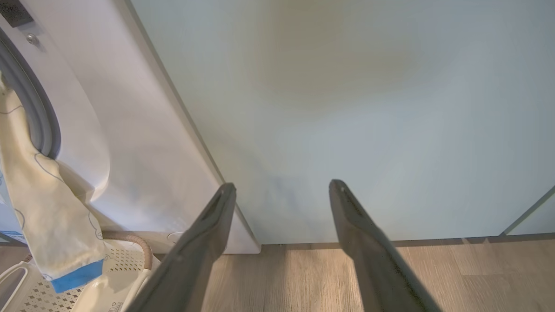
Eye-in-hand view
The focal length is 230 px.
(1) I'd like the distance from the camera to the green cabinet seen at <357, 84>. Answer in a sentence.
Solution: The camera sees the green cabinet seen at <357, 84> at a depth of 17.8 cm.
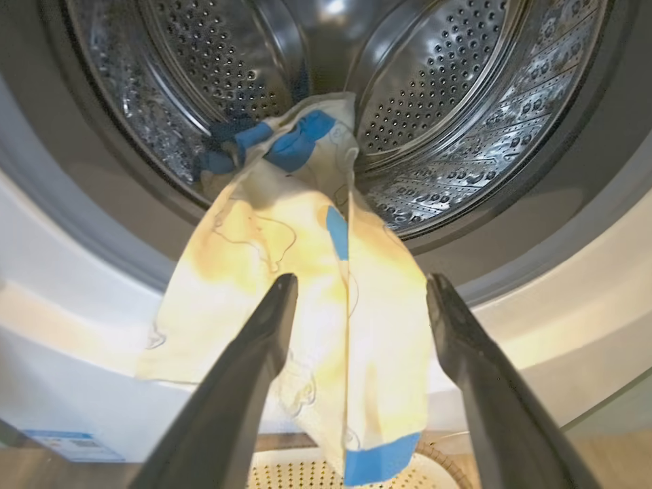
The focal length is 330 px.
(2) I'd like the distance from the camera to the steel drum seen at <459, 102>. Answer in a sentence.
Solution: The camera sees the steel drum seen at <459, 102> at a depth of 46.5 cm.
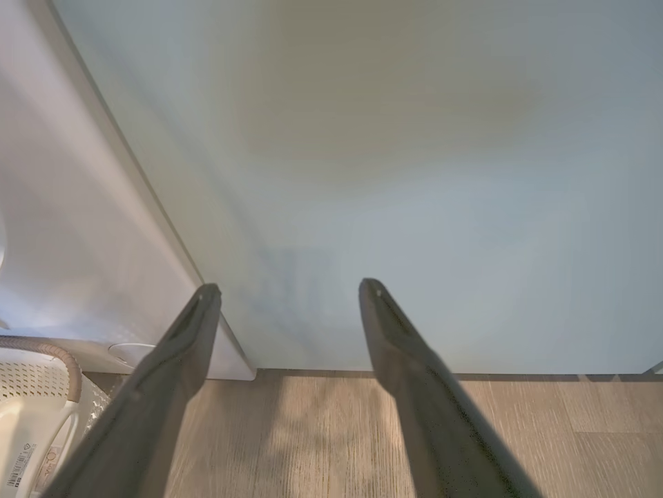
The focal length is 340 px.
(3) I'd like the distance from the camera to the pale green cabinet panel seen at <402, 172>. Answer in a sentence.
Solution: The camera sees the pale green cabinet panel seen at <402, 172> at a depth of 17.1 cm.
